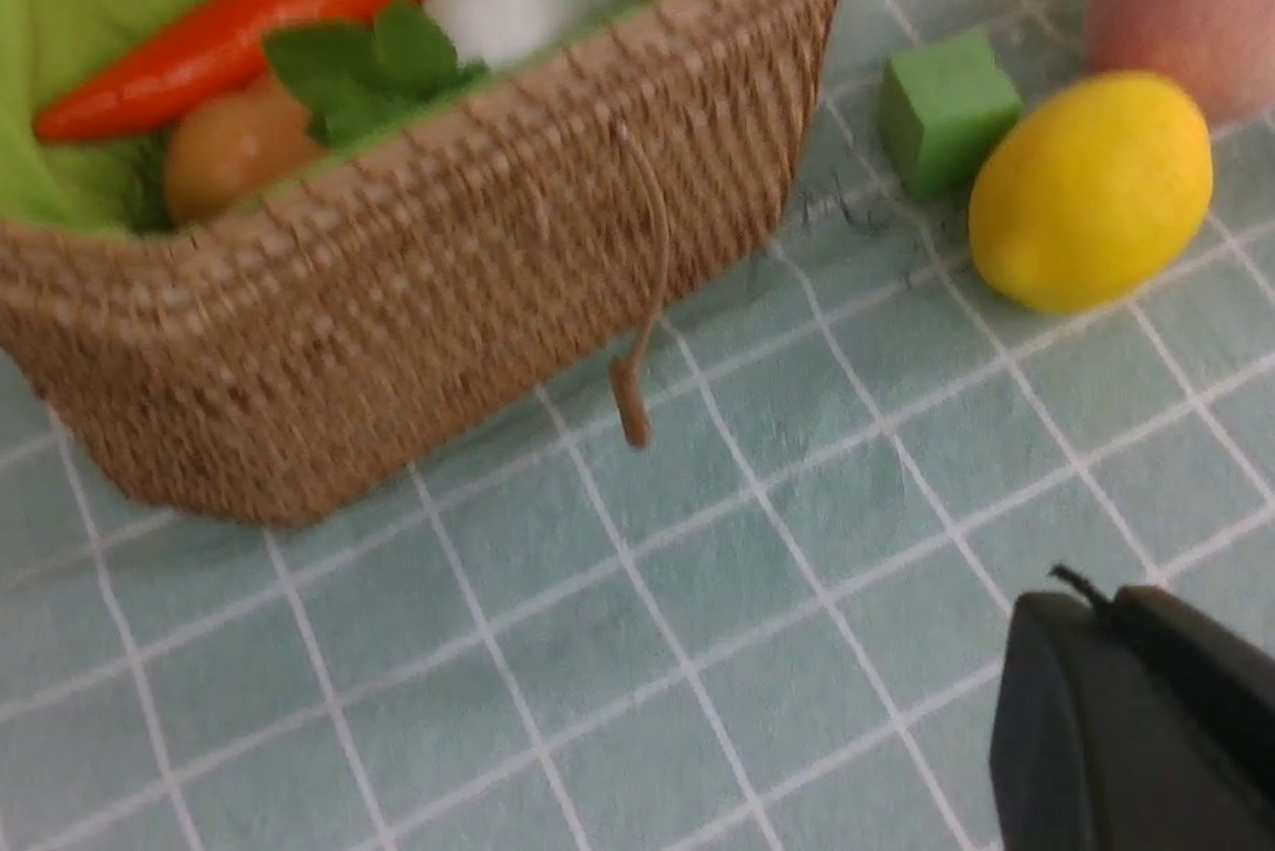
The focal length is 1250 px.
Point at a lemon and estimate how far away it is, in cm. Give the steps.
Location: (1091, 191)
Opposite edges: (1031, 112), (1151, 276)
Apparent size = √((1151 - 1031)² + (276 - 112)²) = 203 px
Actual size ≈ 6.3 cm
Depth = focal length · actual size / apparent size = 1250 · 6.3 / 203 = 38.8 cm
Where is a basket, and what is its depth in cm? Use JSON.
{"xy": [262, 354], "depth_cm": 31.1}
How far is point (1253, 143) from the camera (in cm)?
46.8
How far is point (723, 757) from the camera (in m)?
0.361
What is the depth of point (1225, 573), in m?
0.389
